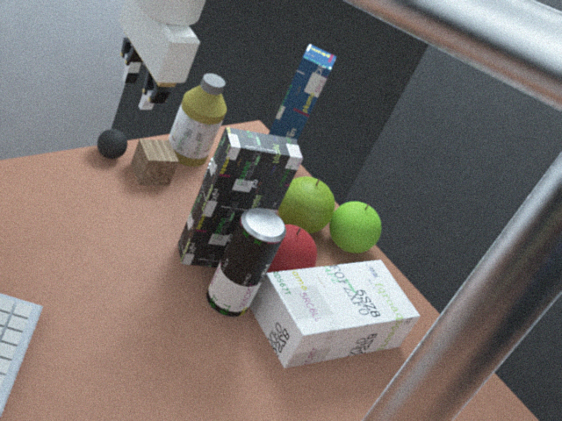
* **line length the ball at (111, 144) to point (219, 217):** 0.208 m
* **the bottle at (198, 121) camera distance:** 1.190 m
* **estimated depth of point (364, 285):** 1.088 m
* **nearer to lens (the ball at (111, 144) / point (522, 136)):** the ball at (111, 144)
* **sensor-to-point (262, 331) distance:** 1.051 m
